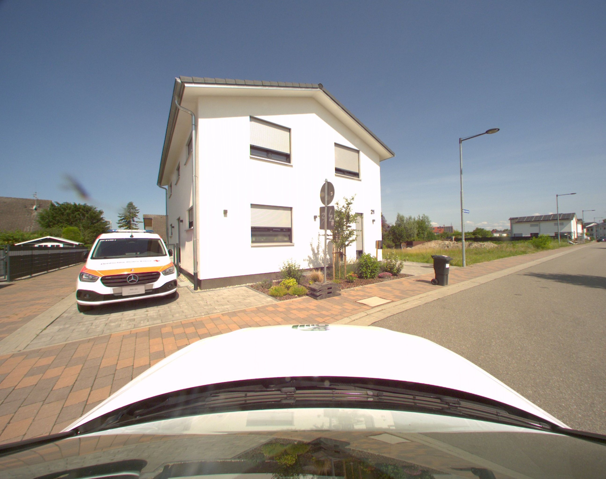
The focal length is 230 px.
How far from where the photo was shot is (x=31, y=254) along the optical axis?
11338 millimetres

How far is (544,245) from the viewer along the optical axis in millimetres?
23561

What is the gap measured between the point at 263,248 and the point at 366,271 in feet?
12.5

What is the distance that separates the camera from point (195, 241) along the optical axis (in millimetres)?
7477

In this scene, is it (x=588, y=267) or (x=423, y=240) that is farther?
(x=423, y=240)

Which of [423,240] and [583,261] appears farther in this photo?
[423,240]

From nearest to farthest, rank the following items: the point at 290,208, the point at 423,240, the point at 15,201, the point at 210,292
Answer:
the point at 210,292 → the point at 290,208 → the point at 15,201 → the point at 423,240

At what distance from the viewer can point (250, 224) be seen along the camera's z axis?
25.3ft

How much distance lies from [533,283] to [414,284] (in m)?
4.05

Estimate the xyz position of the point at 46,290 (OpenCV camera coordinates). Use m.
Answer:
(-8.92, 1.75, 7.76)

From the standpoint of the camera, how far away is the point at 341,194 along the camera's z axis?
33.6 ft

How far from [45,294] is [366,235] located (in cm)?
1193

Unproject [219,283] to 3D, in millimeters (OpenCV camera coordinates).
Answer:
(-2736, 1397, 7061)

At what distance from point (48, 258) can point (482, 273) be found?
75.6ft

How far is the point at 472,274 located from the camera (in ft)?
29.5

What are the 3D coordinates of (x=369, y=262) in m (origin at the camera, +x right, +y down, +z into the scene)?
(2.27, 0.86, 8.26)

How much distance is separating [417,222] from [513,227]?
29.6 m

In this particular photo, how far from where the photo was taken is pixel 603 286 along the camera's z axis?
699 centimetres

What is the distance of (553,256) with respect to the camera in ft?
52.6

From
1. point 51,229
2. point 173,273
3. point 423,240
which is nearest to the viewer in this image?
point 173,273

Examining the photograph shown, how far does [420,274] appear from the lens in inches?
366

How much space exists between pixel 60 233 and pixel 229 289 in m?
30.5

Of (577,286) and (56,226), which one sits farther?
(56,226)
